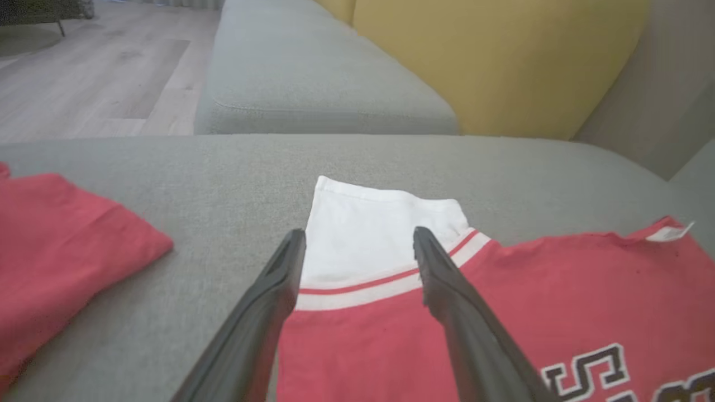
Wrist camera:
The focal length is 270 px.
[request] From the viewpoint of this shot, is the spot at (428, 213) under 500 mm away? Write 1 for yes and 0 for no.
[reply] 1
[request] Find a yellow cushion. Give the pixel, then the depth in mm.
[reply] (503, 56), 558 mm
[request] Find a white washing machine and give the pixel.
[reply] not in frame
